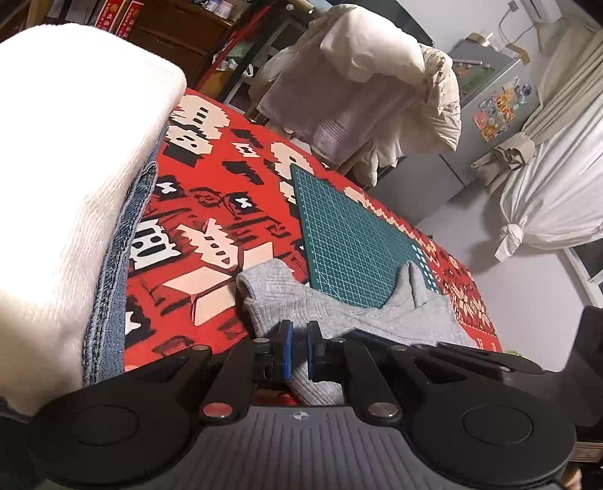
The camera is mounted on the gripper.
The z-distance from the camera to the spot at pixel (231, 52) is 100.4 centimetres.
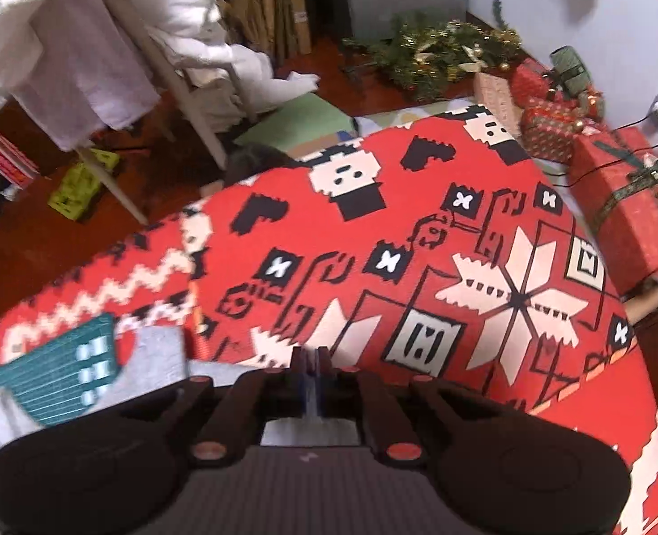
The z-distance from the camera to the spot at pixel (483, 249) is 19.0 centimetres.
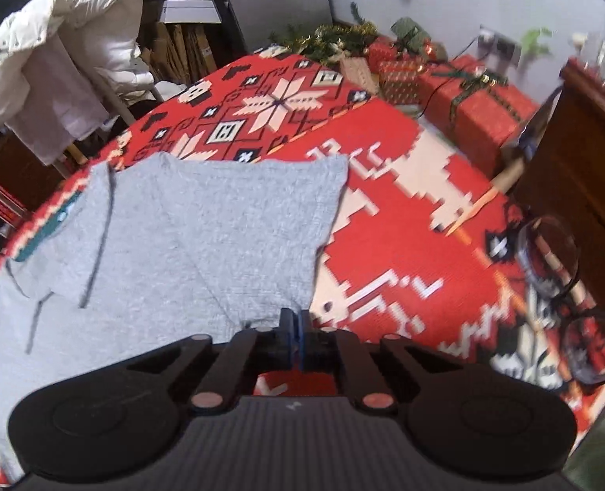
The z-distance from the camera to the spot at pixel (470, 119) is 63.2 centimetres.
